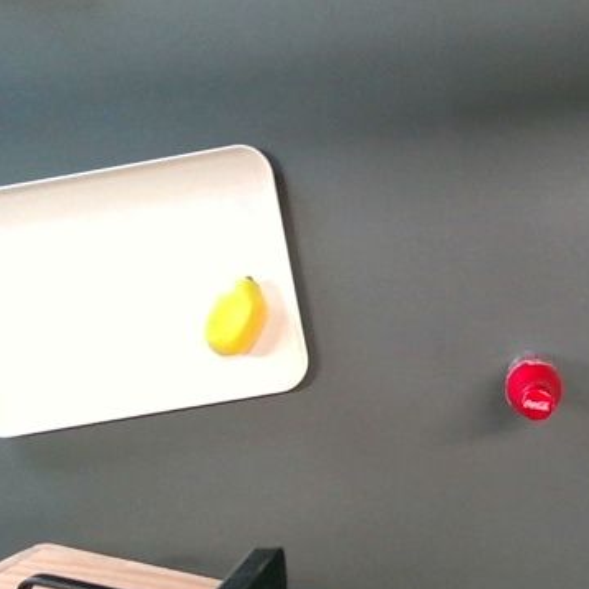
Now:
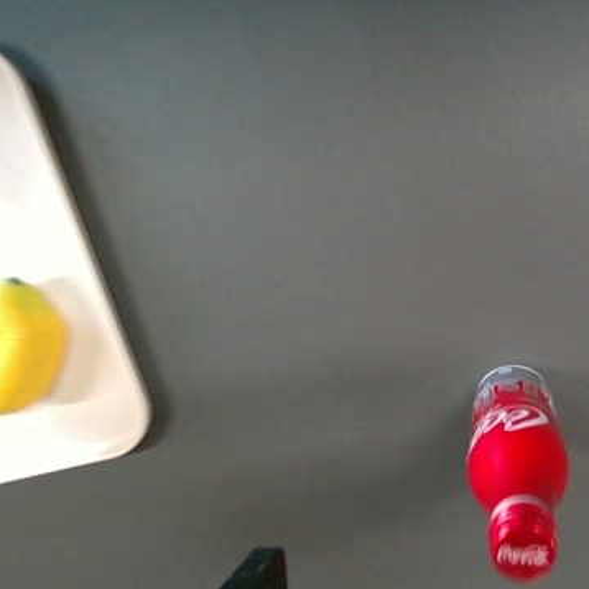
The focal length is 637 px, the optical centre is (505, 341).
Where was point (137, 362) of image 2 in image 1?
[305, 333]
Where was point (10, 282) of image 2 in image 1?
[247, 278]
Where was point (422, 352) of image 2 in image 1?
[476, 338]
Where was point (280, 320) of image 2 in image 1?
[394, 313]
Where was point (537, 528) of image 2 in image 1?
[545, 392]
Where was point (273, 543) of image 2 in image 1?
[372, 456]
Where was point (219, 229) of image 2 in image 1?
[366, 258]
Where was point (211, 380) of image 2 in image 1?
[348, 347]
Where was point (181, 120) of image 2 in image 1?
[353, 196]
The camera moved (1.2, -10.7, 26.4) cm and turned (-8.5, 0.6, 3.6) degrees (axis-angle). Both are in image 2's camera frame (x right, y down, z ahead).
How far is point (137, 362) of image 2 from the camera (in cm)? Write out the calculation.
Same point in image 1: (305, 333)
Lens distortion: small
Corrected for the turn = (305, 333) rotated by (8.5, -0.6, -3.6) degrees = (292, 251)
Parallax in x = 292 - 137 = 155 px
Pixels from centre = 292 - 505 = -213 px
Depth = (focal length * move right - pixels from centre * move ahead) / parallax = (637 * 1.2 - (-213) * 26.4) / 155 = (764.4 - (-5623.2)) / 155 = 6387.6 / 155 = 41.2 cm
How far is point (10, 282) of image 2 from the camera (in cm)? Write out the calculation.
Same point in image 1: (247, 278)
Lens distortion: too large to triangulate
Depth: about 37.7 cm
